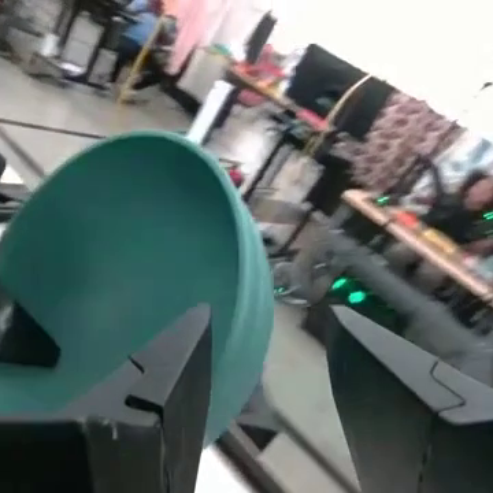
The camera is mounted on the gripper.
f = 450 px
Distance from the claw tips to the green bowl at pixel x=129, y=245 is estimated at 16 cm.
